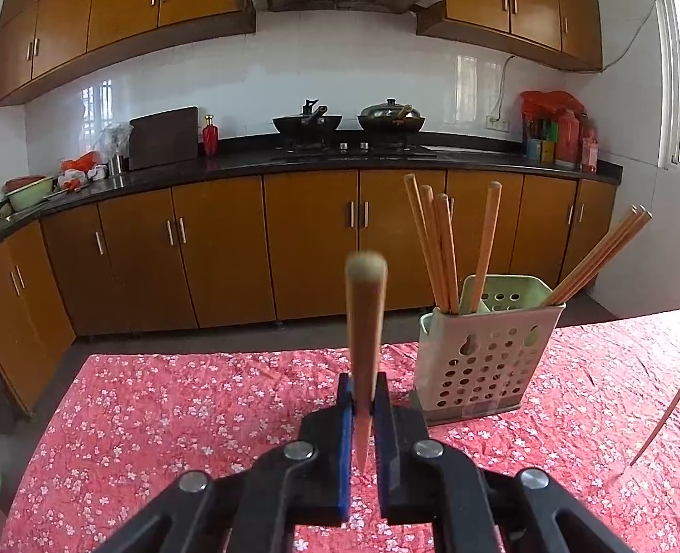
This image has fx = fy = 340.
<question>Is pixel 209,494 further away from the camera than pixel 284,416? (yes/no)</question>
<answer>no</answer>
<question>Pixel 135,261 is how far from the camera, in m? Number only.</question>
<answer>1.3</answer>
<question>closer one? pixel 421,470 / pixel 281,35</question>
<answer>pixel 421,470</answer>
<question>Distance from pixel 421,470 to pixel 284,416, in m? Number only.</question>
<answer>0.3</answer>
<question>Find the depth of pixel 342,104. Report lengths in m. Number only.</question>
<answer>1.7</answer>
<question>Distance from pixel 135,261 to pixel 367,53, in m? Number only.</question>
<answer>1.6</answer>
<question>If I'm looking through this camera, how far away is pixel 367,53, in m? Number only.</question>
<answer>1.6</answer>
